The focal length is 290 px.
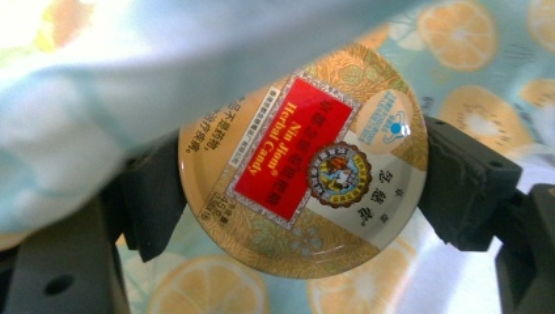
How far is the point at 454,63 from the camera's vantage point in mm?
162

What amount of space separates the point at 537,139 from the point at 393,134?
141 millimetres

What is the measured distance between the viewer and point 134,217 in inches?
2.66

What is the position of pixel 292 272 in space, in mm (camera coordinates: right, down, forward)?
(4, 30, 74)

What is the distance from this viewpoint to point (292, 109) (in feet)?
0.238

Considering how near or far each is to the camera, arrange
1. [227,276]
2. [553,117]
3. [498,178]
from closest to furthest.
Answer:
[498,178] → [227,276] → [553,117]

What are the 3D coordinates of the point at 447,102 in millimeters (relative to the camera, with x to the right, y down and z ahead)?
(93, -30, 155)

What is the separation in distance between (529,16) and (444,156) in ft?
0.530

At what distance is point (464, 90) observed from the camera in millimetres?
158

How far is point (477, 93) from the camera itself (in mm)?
159

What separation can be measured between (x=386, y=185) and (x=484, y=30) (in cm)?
15.9

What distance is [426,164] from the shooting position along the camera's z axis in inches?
2.89

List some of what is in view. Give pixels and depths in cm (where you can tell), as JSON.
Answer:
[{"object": "bag", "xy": [132, 79]}, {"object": "round gold candy tin", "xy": [304, 160], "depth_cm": 7.3}]

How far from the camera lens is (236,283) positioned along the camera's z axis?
12.1cm

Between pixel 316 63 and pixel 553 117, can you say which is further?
pixel 553 117

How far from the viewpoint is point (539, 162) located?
0.154 meters
